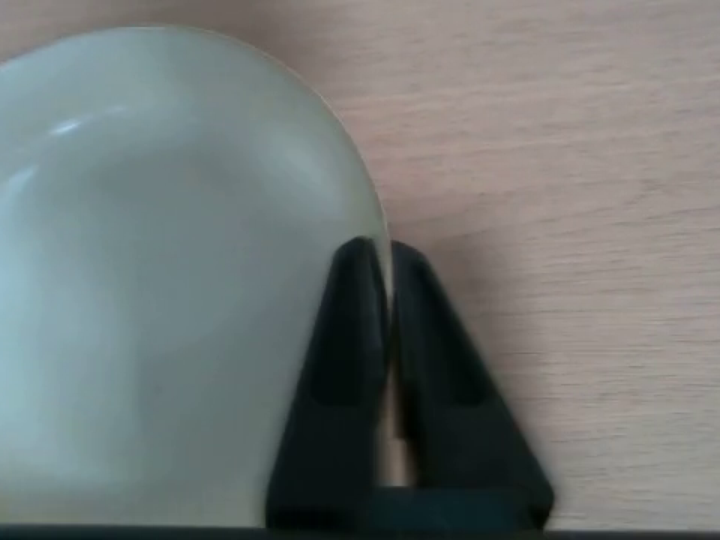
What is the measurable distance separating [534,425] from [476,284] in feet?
0.14

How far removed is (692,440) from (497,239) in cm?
7.7

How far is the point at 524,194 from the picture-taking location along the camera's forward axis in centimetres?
15.0

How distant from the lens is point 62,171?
15.7 cm

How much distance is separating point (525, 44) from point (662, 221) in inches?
2.73

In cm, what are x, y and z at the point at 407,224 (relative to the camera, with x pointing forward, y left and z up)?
(15.2, -1.5, 1.4)

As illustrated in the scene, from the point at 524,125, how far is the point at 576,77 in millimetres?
23

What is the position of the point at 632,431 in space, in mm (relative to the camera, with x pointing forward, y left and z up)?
(139, -76, -45)

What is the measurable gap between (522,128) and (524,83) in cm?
1.5

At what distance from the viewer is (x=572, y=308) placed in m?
0.14

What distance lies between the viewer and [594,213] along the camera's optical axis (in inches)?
5.80

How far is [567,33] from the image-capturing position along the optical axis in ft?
0.52

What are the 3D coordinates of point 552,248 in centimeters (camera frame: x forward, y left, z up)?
(14.7, -5.7, 0.7)

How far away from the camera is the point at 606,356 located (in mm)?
141

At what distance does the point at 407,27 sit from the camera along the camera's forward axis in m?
0.16

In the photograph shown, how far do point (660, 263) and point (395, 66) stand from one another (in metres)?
0.10

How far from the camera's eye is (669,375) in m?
0.14

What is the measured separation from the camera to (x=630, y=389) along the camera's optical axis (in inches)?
5.48
